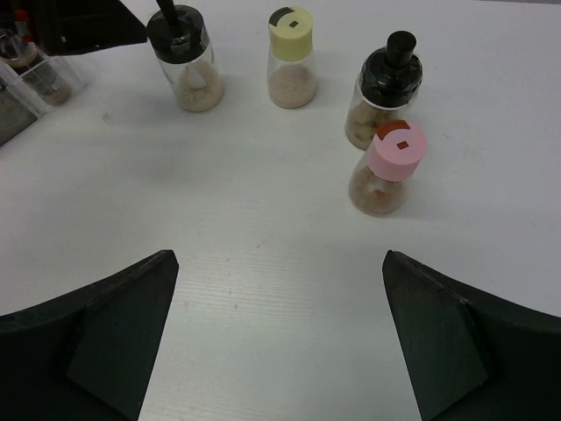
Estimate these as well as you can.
the pink-capped jar at pixel 394,153 L/R of the jaws:
right
forward reach from fingertips to the pink-capped jar at pixel 394,153:
14.8 centimetres
